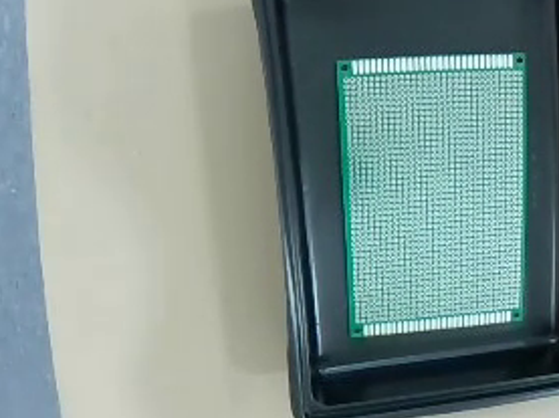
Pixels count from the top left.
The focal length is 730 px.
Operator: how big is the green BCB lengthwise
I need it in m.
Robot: Around 0.119 m, longest side.
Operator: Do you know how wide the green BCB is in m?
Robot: Somewhere near 0.080 m.
